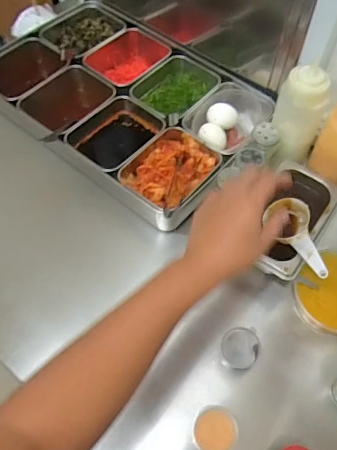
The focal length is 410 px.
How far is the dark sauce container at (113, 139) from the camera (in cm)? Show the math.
Edge pixels: (86, 158), (143, 108)
Real size ≈ 11.9 cm
Apparent size = √((143 − 86)² + (158 − 108)²) = 76 px
Distance = focal length × real size / apparent size = 410 × 11.9 / 76 = 64.2 cm
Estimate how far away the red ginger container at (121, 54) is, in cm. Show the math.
Edge pixels: (83, 62), (170, 50)
Real size ≈ 16.0 cm
Apparent size = √((170 − 83)² + (62 − 50)²) = 88 px
Distance = focal length × real size / apparent size = 410 × 16.0 / 88 = 74.5 cm
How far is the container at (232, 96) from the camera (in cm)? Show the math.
Edge pixels: (182, 127), (273, 102)
Real size ≈ 15.5 cm
Apparent size = √((273 − 182)² + (127 − 102)²) = 94 px
Distance = focal length × real size / apparent size = 410 × 15.5 / 94 = 67.6 cm
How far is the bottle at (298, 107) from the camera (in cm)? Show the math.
Edge pixels: (315, 64), (283, 161)
Real size ≈ 14.3 cm
Apparent size = √((315 − 283)² + (161 − 64)²) = 102 px
Distance = focal length × real size / apparent size = 410 × 14.3 / 102 = 57.5 cm
